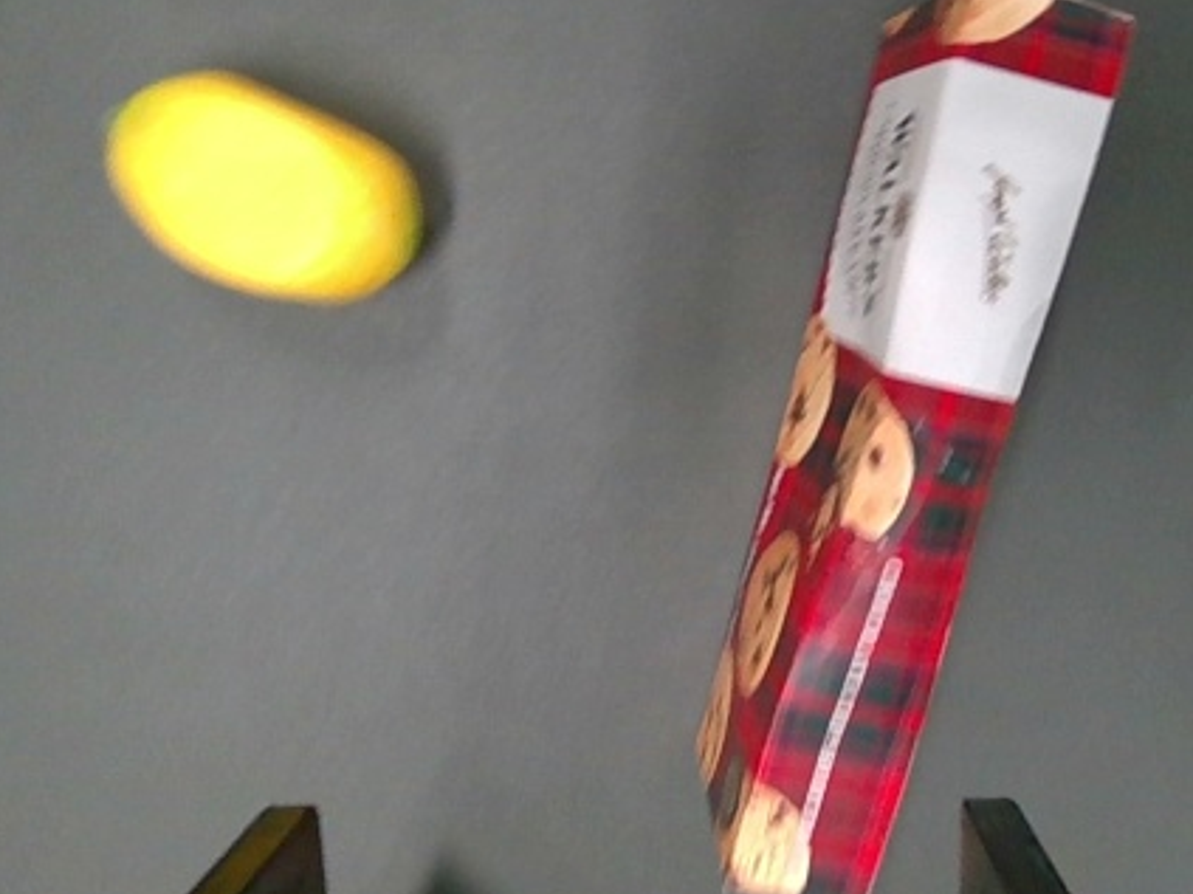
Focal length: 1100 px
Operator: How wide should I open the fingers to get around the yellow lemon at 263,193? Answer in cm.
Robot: Maybe 5.2 centimetres.
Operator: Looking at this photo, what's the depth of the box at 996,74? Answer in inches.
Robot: Estimated at 9.5 inches.
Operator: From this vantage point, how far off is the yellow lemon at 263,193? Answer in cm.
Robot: I'd estimate 27.8 centimetres.
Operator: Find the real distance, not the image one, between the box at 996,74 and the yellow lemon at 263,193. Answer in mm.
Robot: About 182 millimetres.
